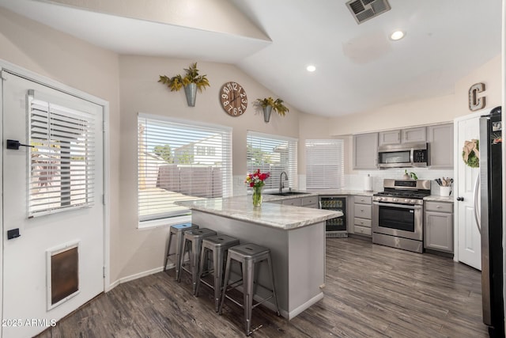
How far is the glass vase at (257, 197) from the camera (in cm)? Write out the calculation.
Endpoints: (257, 187), (257, 207)
True size ≈ 23.0 cm
Apparent size = 207 − 187 = 20 px
Focal length ≈ 240 px
Depth = focal length × true size / apparent size = 240 × 23.0 / 20 = 276.0 cm
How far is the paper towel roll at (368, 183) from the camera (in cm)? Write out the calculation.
Endpoints: (368, 173), (368, 191)
True size ≈ 39.3 cm
Apparent size = 191 − 173 = 18 px
Depth = focal length × true size / apparent size = 240 × 39.3 / 18 = 524.0 cm
